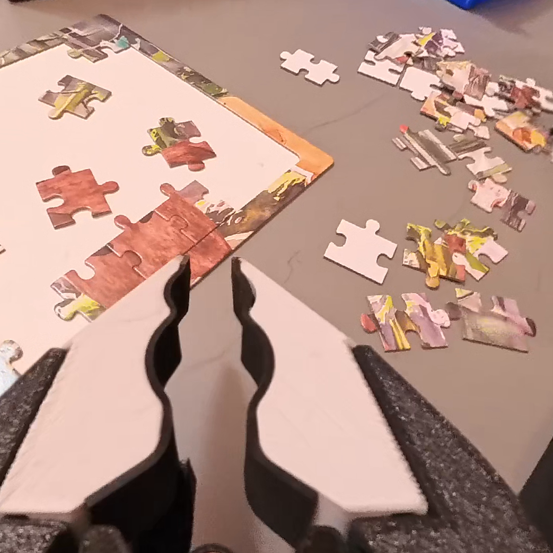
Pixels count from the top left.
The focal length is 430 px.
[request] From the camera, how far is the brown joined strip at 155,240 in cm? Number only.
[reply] 21.7
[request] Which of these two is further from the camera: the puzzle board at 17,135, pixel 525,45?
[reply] pixel 525,45
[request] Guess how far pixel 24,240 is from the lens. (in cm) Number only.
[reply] 19.8
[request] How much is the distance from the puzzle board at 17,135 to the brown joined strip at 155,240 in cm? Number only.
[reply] 11.0
